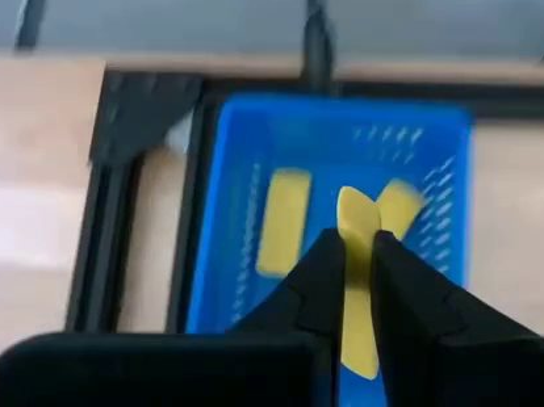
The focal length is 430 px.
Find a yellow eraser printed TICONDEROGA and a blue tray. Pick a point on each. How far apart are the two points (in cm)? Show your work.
Yellow eraser printed TICONDEROGA: pixel (287, 202), depth: about 23.8 cm
Blue tray: pixel (363, 142), depth: about 21.9 cm
Difference in the image plane: about 5.2 cm
Depth difference = 23.8 - 21.9 = 1.9 cm
Distance = sqrt(difference in the image plane^2 + depth difference^2) = sqrt(5.2^2 + 1.9^2) = 5.5 cm
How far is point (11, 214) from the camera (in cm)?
25.5
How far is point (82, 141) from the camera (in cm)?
26.4
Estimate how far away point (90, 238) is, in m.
0.237
